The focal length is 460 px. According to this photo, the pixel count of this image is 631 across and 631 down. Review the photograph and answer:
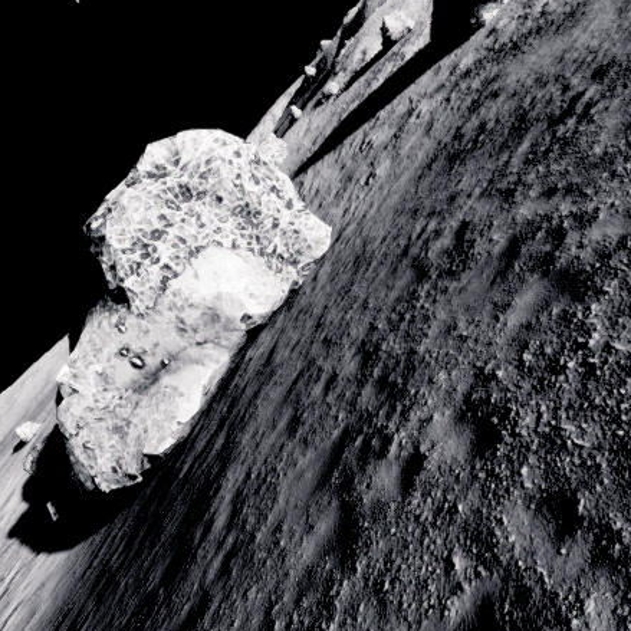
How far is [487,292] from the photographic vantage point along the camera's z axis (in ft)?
23.6

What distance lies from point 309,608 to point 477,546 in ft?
7.61

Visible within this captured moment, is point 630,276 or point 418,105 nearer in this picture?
point 630,276

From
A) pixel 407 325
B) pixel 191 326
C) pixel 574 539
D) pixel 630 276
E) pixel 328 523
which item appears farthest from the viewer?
pixel 191 326

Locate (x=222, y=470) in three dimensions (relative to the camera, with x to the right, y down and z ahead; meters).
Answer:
(-2.37, 3.92, 11.18)

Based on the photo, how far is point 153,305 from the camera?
49.9ft

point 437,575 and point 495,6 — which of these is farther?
point 495,6

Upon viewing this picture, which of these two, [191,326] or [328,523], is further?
[191,326]

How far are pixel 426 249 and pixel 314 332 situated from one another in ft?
13.0

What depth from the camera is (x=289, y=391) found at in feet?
36.8

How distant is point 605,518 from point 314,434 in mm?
5501

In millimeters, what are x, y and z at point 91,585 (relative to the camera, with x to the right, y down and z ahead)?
(-7692, 9260, 14610)

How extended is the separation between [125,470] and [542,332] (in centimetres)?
1495

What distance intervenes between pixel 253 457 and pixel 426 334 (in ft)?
16.1

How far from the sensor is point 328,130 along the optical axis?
35605 mm

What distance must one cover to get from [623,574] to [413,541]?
2017 mm

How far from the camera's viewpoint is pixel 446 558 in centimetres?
425

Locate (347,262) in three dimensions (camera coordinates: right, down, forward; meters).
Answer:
(0.98, -1.69, 15.27)

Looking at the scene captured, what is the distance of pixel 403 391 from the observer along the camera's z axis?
704 centimetres

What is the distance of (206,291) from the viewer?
14986 mm

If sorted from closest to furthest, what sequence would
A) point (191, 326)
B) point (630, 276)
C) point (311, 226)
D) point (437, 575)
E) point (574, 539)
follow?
point (574, 539) < point (437, 575) < point (630, 276) < point (191, 326) < point (311, 226)

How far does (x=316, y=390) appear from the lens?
987 centimetres

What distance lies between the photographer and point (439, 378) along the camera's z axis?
653 cm
